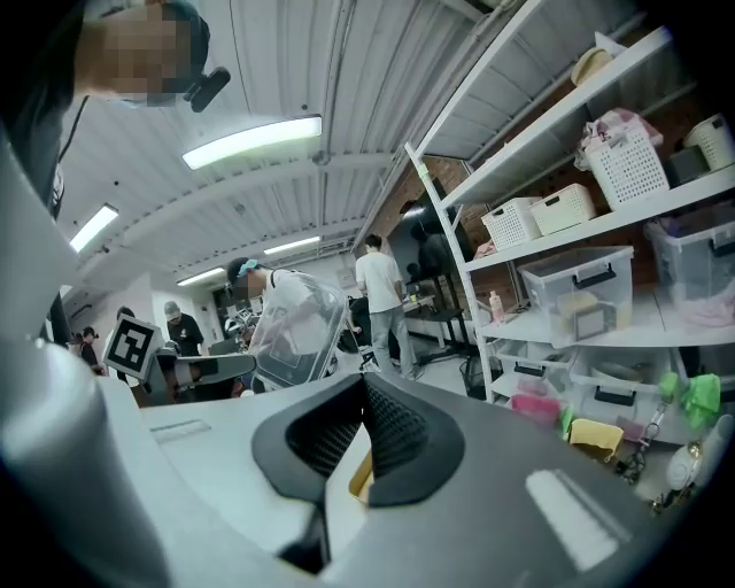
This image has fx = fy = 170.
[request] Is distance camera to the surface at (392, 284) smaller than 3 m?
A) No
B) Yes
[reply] B) Yes
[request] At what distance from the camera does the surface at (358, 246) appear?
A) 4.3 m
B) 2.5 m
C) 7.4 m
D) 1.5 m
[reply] A) 4.3 m
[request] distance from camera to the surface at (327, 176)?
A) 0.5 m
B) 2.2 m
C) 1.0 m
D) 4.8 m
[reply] B) 2.2 m
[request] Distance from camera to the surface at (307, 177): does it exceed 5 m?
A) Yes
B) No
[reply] B) No
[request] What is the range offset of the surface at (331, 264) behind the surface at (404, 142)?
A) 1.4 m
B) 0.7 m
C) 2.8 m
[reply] C) 2.8 m
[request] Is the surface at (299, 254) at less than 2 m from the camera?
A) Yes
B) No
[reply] B) No
